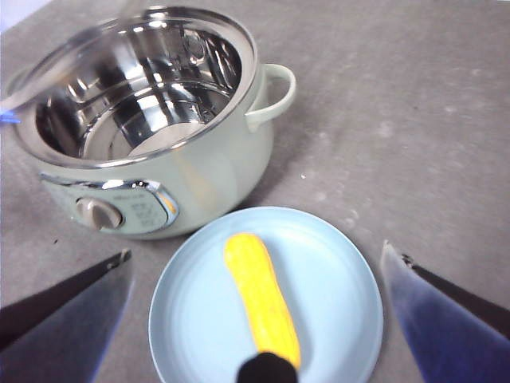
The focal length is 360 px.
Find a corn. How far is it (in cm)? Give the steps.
Position in the image: (262, 294)
Opposite edges: (238, 234), (283, 358)
Size in pixels = sqrt((283 - 238)^2 + (358 - 234)^2) = 132 px
Actual size: about 11.2 cm
Depth = focal length * actual size / size in pixels = 360 * 11.2 / 132 = 30.5 cm
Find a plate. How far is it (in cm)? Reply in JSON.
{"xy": [335, 280], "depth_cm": 33.5}
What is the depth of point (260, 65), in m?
0.336
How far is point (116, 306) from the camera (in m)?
0.115
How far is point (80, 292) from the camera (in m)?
0.095
